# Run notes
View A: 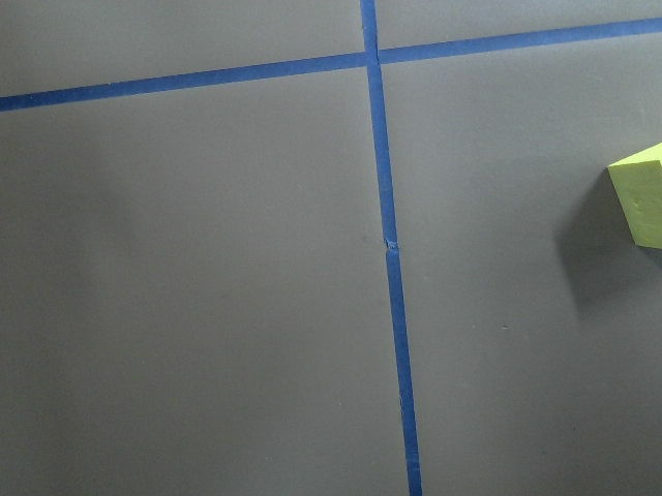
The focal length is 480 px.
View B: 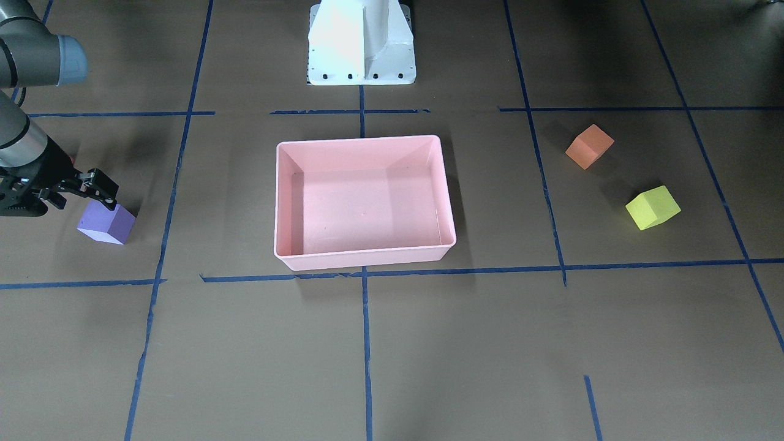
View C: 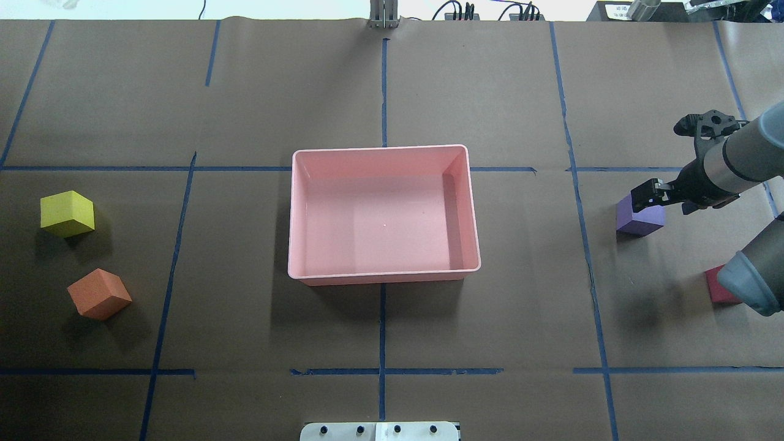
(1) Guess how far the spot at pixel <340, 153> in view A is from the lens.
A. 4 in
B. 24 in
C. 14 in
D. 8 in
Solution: C
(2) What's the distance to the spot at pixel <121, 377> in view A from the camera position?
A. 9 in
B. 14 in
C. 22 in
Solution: B
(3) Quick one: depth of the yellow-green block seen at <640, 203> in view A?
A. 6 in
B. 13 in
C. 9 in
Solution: B
